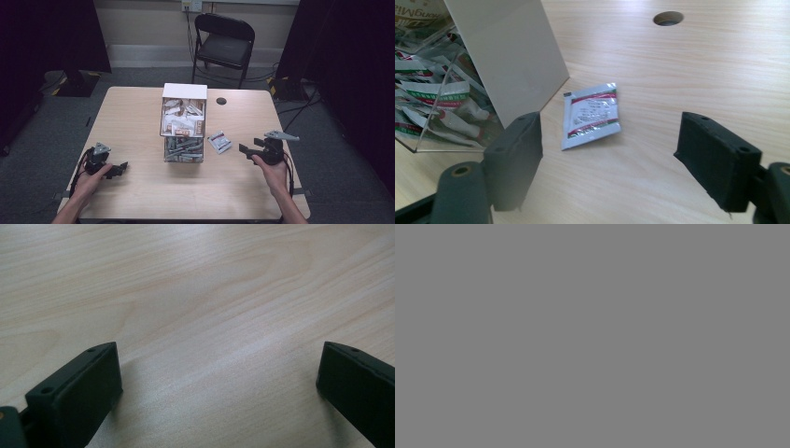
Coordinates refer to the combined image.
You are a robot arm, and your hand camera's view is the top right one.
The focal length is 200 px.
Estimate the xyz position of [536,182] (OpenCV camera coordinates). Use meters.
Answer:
(-0.058, 0.073, 0.208)

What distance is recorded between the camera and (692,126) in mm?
87

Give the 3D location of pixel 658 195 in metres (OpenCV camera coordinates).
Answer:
(0.057, 0.072, 0.175)

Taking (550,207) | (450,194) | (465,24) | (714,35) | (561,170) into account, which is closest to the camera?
(450,194)

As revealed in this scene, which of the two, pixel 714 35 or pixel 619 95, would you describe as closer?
pixel 619 95

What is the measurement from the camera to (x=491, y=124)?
8.77 inches

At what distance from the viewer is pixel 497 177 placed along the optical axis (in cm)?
6.7

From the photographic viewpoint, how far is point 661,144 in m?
0.202

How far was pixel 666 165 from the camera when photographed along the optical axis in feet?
0.620

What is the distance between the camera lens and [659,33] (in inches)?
12.64

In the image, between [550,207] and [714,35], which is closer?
[550,207]

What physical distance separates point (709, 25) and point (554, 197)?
31.9 cm

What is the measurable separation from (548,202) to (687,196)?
0.125 m

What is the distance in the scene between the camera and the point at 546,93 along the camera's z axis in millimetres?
268

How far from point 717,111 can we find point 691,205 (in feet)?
0.336

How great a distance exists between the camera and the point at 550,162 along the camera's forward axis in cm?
21.8

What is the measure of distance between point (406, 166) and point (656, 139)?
1.033ft

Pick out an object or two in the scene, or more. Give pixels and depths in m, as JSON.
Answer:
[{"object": "sachet", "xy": [590, 115], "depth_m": 0.235}]
